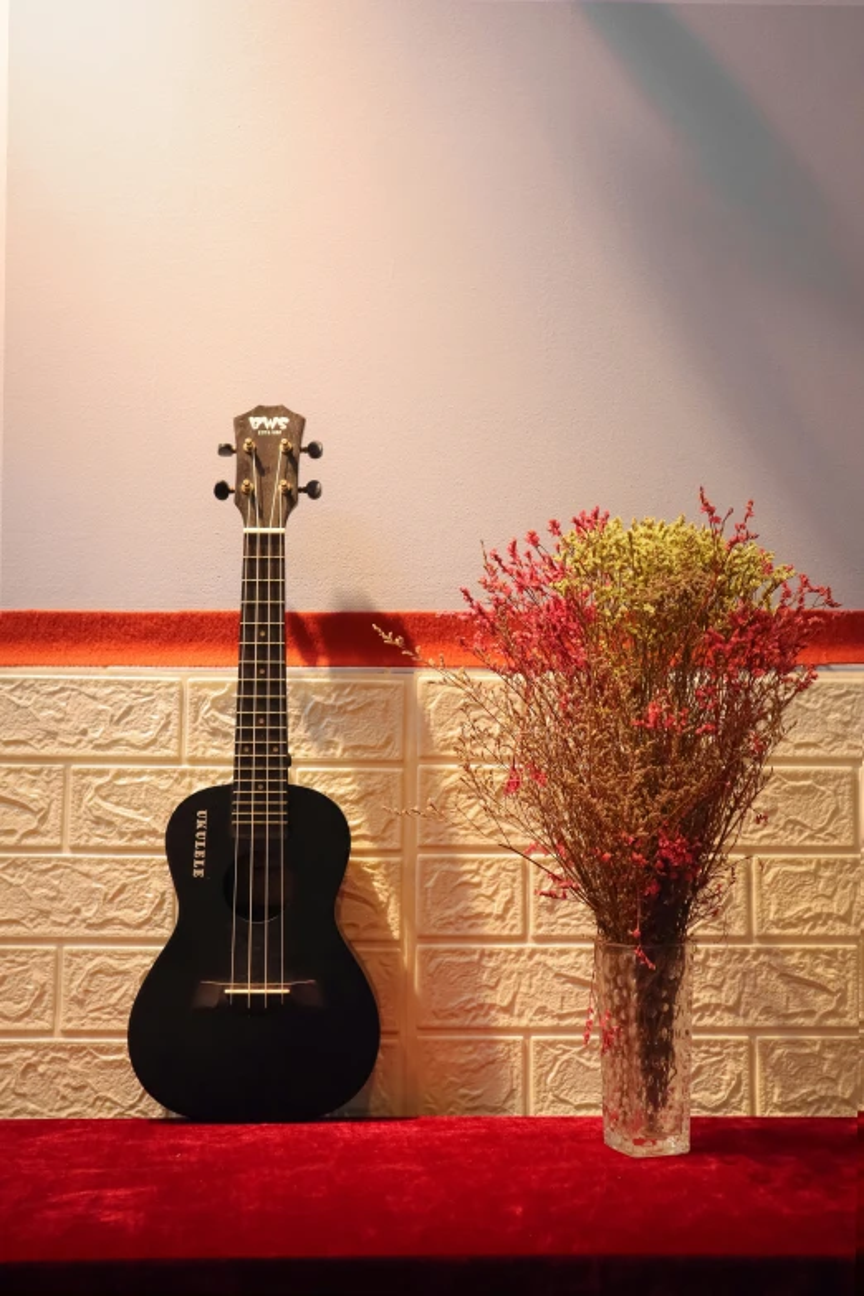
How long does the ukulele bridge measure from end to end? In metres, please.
0.11
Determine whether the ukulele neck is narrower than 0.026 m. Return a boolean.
False
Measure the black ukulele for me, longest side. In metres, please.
0.60
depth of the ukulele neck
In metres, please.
1.61
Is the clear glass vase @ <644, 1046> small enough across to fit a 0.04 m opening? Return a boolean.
False
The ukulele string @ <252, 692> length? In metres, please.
0.47
